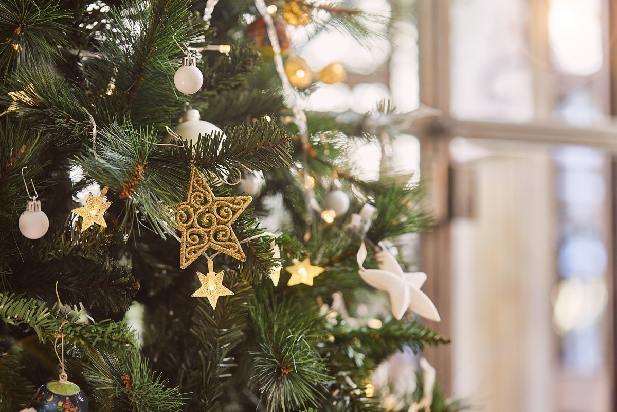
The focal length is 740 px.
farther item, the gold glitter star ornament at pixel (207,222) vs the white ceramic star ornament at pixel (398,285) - The white ceramic star ornament.
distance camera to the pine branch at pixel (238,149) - 73.0 centimetres.
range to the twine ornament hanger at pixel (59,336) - 72.7 centimetres.
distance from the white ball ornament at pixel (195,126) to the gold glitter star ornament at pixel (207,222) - 11.6 centimetres.
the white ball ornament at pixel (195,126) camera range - 79.3 centimetres.
